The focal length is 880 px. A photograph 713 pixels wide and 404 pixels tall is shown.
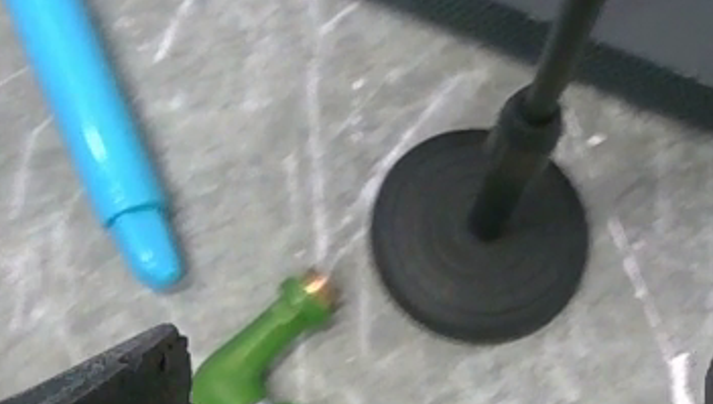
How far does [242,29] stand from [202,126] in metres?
0.058

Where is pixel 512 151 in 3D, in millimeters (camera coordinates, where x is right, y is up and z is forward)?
(57, 18, 315)

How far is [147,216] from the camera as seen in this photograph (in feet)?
1.383

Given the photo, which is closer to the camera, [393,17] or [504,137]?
[504,137]

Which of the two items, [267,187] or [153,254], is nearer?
[153,254]

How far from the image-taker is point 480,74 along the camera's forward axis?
0.468 metres

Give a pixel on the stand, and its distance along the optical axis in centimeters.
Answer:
[484,234], 41.3 centimeters

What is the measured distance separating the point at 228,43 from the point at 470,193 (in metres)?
0.151

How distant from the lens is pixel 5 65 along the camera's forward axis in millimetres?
471

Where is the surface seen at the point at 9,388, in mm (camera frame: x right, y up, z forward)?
(-156, -86, 421)

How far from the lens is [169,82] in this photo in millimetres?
468

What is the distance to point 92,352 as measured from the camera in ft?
1.395

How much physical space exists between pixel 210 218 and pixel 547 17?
0.190 m

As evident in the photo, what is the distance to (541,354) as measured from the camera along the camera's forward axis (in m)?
0.421

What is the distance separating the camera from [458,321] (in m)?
0.412

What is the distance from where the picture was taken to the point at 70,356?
0.425m

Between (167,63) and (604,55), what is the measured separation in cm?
22.2

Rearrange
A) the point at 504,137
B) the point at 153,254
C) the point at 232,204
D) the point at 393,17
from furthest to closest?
the point at 393,17 > the point at 232,204 > the point at 153,254 > the point at 504,137
